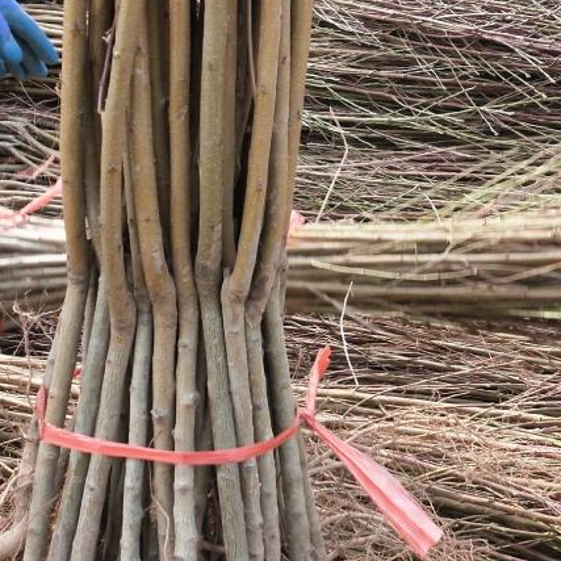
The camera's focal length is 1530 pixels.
what is distance of the red plastic tie at [304, 417] to the camera
Round it. Reply in plain English.
It's roughly 117 cm from the lens.
